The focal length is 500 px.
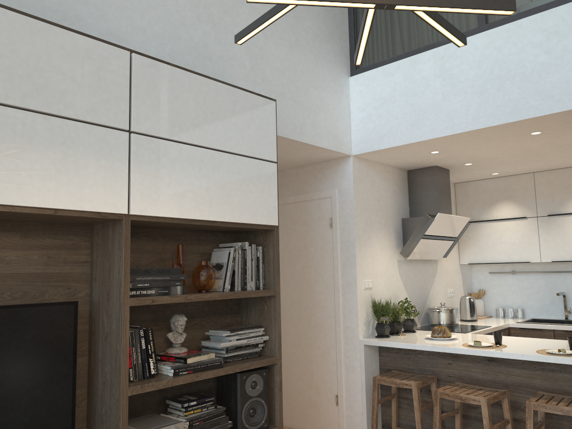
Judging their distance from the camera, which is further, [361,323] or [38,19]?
[361,323]

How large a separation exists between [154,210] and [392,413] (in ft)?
9.02

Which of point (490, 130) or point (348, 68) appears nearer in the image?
point (490, 130)

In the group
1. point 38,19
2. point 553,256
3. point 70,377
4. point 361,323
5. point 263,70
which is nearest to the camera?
point 38,19

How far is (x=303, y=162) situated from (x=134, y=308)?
7.63ft

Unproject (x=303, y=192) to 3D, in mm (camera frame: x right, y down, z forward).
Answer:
(164, -200, 4614)

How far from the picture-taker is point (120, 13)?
2.72 metres

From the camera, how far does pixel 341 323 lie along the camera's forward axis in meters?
4.22

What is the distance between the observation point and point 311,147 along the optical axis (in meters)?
3.95

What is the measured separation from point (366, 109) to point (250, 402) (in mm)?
2571

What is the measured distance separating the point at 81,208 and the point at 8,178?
0.99 feet

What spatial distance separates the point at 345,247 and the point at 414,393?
4.22 feet

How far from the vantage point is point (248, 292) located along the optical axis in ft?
9.15

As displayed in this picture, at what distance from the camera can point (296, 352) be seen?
14.9 ft

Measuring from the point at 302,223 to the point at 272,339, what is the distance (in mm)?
1791

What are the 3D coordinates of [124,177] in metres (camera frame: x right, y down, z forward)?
(-0.74, -0.17, 2.26)

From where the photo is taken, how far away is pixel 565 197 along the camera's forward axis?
5.00 metres

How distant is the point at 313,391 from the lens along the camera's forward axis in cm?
438

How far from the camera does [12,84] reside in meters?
1.94

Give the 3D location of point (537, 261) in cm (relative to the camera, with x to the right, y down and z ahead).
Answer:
(261, 49, 514)

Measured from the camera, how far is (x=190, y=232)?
115 inches

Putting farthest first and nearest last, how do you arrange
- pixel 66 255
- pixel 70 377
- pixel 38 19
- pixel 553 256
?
pixel 553 256, pixel 66 255, pixel 70 377, pixel 38 19

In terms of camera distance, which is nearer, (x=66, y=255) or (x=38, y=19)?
(x=38, y=19)
